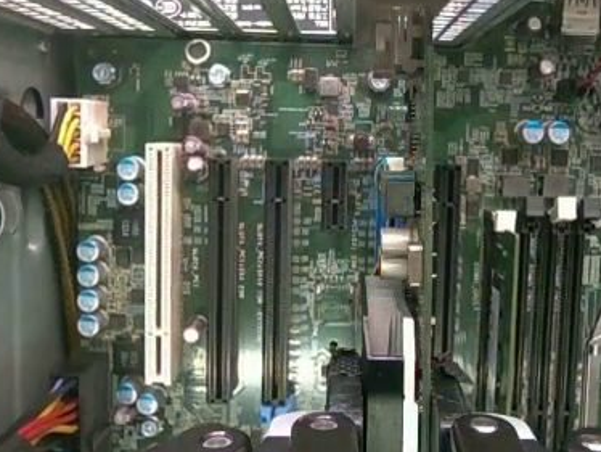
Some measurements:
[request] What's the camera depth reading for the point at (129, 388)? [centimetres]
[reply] From the viewpoint of this photo, the point at (129, 388) is 24.1 cm away.
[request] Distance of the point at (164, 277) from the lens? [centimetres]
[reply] The photo places the point at (164, 277) at a depth of 23.0 cm.
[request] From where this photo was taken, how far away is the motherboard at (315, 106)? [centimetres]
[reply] In camera coordinates, the motherboard at (315, 106) has a depth of 23.0 cm.
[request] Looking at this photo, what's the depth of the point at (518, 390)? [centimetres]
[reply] Measured from the camera, the point at (518, 390) is 23.8 cm away.
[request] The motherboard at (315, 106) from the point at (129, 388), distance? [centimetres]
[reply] The estimated distance from the point at (129, 388) to the motherboard at (315, 106) is 12.3 cm.
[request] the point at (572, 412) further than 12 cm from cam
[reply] yes
